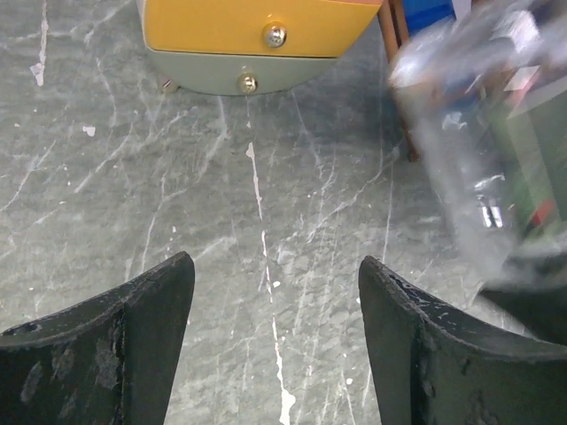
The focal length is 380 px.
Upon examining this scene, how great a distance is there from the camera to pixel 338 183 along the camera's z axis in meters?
0.513

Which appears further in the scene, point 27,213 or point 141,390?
point 27,213

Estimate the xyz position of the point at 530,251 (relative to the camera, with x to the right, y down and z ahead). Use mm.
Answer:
(140, 22, 212)

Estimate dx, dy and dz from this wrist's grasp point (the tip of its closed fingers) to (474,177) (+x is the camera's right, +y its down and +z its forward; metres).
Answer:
(0.104, -0.037, 0.051)

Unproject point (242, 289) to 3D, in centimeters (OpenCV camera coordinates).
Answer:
(-4.5, 8.4, 42.0)

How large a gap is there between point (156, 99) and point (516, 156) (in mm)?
382

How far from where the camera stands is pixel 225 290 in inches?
16.25

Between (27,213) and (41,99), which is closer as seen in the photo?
(27,213)

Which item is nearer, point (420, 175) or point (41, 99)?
point (41, 99)

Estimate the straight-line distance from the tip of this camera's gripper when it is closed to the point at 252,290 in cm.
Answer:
28.5

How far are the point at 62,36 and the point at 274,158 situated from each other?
26.9cm

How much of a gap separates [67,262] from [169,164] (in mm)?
143

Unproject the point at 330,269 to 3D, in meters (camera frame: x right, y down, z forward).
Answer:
(0.058, 0.071, 0.471)

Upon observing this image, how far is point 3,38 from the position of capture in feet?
1.295

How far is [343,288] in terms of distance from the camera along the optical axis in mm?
472

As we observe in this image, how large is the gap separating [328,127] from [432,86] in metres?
0.352

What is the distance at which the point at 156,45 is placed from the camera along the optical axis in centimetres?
34.9

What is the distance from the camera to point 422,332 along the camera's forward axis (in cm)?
7.7

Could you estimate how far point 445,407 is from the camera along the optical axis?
65 mm

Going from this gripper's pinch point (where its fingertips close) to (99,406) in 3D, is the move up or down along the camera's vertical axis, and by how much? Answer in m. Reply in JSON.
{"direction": "down", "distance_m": 0.021}

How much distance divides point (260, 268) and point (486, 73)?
12.37 inches

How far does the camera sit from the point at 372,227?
516mm

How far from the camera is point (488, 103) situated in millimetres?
178

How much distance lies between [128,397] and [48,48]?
1.453 ft

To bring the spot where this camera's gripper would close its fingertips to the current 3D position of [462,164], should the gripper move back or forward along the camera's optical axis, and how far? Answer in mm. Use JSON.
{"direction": "forward", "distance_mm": 51}

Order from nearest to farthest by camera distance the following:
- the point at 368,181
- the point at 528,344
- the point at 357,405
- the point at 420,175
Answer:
the point at 528,344, the point at 357,405, the point at 368,181, the point at 420,175

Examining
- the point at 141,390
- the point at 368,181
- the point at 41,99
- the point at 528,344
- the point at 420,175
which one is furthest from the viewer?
the point at 420,175
